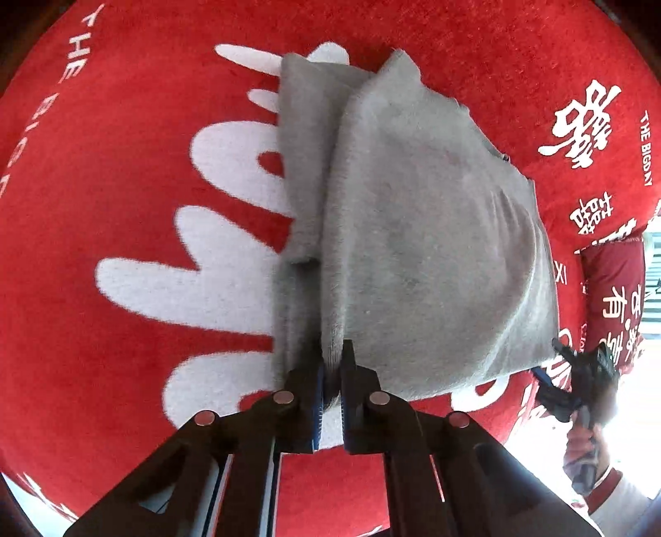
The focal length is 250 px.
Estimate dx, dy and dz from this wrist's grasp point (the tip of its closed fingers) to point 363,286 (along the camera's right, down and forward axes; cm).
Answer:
(1.8, -3.1, 1.1)

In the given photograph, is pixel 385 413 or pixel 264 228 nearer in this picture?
pixel 385 413

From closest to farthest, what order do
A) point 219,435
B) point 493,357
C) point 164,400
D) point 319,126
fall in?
point 219,435 < point 164,400 < point 319,126 < point 493,357

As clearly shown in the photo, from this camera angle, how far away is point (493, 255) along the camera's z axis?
0.643 feet

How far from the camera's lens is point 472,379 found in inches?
6.88

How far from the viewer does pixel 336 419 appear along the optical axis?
13.4 centimetres

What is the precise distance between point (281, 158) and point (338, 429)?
0.166m

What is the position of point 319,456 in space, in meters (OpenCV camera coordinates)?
(-0.007, 0.106, 0.127)

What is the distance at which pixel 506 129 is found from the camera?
221 millimetres

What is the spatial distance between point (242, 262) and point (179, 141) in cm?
8.4

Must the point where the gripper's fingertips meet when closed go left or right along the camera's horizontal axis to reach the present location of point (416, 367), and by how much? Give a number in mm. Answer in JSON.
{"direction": "right", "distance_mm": 55}

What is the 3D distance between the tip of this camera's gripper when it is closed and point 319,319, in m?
0.016

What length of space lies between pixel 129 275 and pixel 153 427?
77 mm

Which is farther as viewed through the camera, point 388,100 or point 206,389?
point 388,100

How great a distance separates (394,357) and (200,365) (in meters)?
0.109

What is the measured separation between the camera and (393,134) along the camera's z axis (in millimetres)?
164

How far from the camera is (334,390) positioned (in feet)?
0.377

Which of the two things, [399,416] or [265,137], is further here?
[265,137]

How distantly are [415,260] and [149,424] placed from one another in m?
0.182

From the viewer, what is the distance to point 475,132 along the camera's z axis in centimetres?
22.6

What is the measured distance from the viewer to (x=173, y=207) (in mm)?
109

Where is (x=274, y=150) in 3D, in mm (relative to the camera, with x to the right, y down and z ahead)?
(-35, -78, 137)

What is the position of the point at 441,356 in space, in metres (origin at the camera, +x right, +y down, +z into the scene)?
(0.075, 0.053, 0.159)

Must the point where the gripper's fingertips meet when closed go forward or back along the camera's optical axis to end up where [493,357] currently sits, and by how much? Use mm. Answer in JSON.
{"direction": "forward", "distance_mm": 60}

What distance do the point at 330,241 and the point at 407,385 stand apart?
0.101 meters

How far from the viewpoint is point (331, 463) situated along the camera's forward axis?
5.14 inches

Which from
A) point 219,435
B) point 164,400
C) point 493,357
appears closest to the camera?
point 219,435
